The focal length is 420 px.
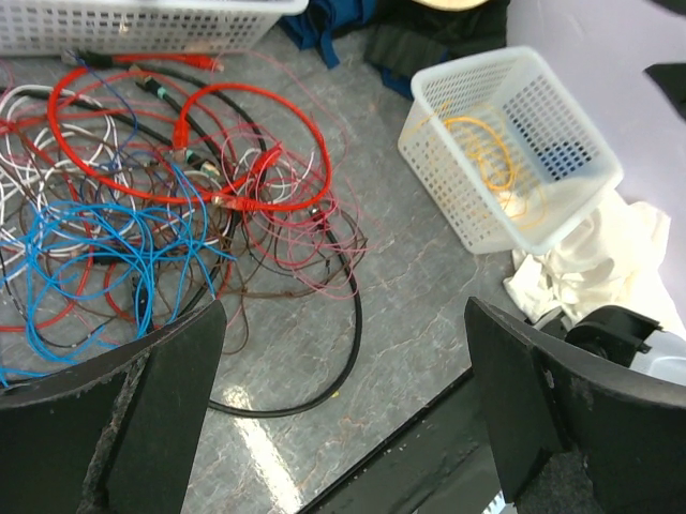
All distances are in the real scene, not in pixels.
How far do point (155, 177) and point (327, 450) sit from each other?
308 mm

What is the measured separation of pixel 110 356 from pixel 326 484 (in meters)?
0.34

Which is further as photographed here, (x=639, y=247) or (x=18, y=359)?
(x=639, y=247)

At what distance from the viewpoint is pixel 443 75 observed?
533mm

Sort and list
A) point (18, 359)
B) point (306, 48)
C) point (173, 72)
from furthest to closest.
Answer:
point (306, 48) > point (173, 72) > point (18, 359)

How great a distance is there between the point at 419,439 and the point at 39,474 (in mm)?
429

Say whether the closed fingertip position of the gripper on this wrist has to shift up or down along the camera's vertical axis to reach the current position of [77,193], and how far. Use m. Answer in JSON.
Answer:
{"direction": "up", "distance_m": 0.076}

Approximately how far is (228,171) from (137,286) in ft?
0.50

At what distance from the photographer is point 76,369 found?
86mm

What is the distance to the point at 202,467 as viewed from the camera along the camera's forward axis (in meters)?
0.34

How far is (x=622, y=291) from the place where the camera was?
2.016 feet

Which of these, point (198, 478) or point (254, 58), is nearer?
point (198, 478)

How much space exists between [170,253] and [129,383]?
0.32m

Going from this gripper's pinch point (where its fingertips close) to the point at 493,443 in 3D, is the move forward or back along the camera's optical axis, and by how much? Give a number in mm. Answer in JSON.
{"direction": "back", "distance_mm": 27}

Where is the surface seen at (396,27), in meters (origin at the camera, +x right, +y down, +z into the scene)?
(0.068, -0.338, 0.608)

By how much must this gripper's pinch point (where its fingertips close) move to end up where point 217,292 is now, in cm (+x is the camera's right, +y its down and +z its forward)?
(-12.2, 1.4, 24.4)

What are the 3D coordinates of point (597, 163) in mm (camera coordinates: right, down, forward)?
(403, -155, 676)

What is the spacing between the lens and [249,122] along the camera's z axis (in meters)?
0.48

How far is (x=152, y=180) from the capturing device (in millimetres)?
402

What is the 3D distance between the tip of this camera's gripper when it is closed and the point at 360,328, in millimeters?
309

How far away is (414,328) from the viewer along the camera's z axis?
49.1 centimetres

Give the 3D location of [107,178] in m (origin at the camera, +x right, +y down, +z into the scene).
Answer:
(-0.213, -0.071, 0.367)

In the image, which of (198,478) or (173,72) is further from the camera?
(173,72)

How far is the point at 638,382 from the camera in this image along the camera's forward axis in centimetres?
7.7

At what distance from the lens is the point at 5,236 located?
1.086 feet

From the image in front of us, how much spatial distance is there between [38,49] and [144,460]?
0.45 meters

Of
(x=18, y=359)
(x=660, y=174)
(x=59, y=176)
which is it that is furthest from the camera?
(x=660, y=174)
